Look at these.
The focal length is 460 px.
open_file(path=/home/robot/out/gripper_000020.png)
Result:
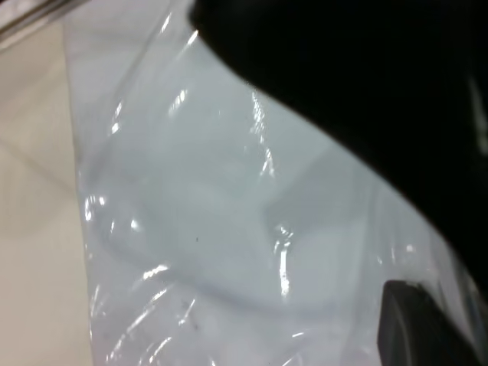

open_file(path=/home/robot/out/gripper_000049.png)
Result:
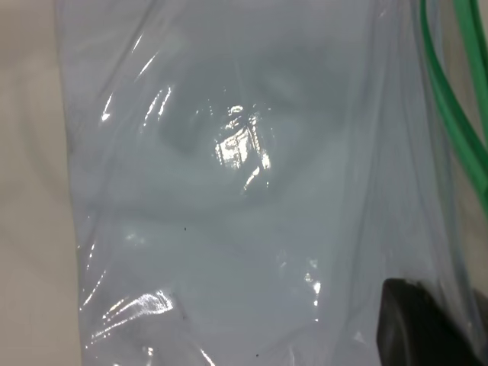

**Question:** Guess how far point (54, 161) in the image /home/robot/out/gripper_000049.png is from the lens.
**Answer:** Measured from the camera, point (54, 161) in the image /home/robot/out/gripper_000049.png is 28 cm away.

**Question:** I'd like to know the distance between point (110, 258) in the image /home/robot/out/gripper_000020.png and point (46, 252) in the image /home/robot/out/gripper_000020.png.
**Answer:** Taking depth into account, point (110, 258) in the image /home/robot/out/gripper_000020.png and point (46, 252) in the image /home/robot/out/gripper_000020.png are 6 cm apart.

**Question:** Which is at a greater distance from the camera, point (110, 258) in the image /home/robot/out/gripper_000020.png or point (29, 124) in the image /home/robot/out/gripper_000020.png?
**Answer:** Looking at point (110, 258) in the image /home/robot/out/gripper_000020.png and point (29, 124) in the image /home/robot/out/gripper_000020.png, the one further back is point (29, 124) in the image /home/robot/out/gripper_000020.png.

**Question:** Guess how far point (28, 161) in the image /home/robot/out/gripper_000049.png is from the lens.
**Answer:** Judging by eye, point (28, 161) in the image /home/robot/out/gripper_000049.png is 29 cm from the camera.

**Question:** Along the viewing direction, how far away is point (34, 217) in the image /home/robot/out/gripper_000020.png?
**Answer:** Point (34, 217) in the image /home/robot/out/gripper_000020.png sits 28 cm from the camera.

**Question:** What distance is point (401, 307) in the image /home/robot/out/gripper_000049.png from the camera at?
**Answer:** Judging by eye, point (401, 307) in the image /home/robot/out/gripper_000049.png is 11 cm from the camera.

